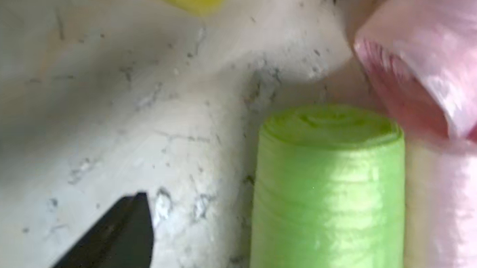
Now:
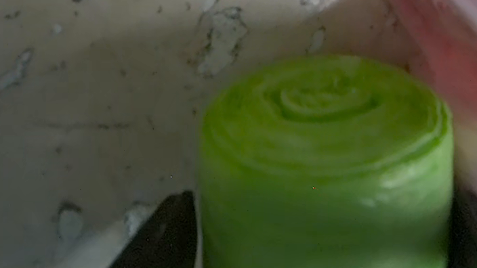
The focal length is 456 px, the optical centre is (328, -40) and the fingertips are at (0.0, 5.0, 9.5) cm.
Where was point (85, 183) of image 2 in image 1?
[175, 177]
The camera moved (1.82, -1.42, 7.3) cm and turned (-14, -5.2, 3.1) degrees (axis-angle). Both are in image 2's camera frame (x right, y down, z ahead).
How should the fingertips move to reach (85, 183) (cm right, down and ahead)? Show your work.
Match in image 1: (175, 177)
Lens distortion: small
Corrected for the turn = (175, 177) rotated by (14, 5.2, -3.1) degrees = (238, 55)
Disparity in x = 238 - 85 = 153 px
Pixels from centre = 238 - 328 = -90 px
Depth = (focal length × move right - pixels from centre × move ahead) / disparity = (456 × 1.82 - (-90) × 7.3) / 153 = (829.92 - (-657)) / 153 = 1486.92 / 153 = 9.7 cm
Right of the camera ≈ -5.2 cm
Down from the camera ≈ 4.5 cm
Offset = (right, down, depth) - fingertips = (-5.2, 4.5, 9.7) - (0.0, 5.0, 9.5) = (-5.2, -0.5, 0.2) cm
If I closed now, would that point be between the fingertips? no
